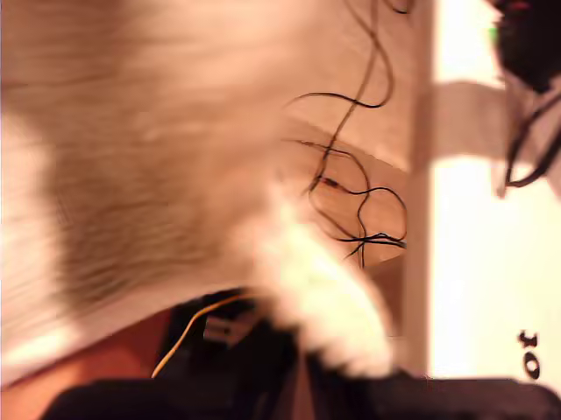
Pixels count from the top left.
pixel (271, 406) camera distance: 8.1 centimetres
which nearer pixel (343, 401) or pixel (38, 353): Pixel (343, 401)
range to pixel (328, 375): 8.4 centimetres
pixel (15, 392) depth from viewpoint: 12.0 centimetres
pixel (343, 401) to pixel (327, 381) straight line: 1.3 centimetres
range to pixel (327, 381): 8.5 centimetres
